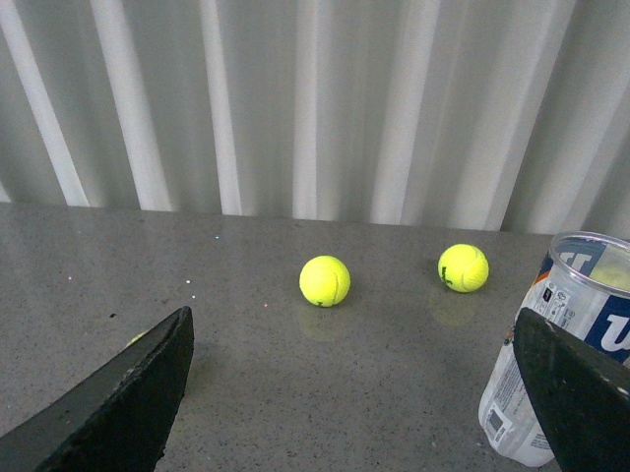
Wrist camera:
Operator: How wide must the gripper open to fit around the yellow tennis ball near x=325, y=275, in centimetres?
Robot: A gripper closing on the yellow tennis ball near x=325, y=275 needs an opening of about 6.7 centimeters.
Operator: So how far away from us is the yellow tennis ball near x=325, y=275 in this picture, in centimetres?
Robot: In camera coordinates, the yellow tennis ball near x=325, y=275 has a depth of 50.9 centimeters.
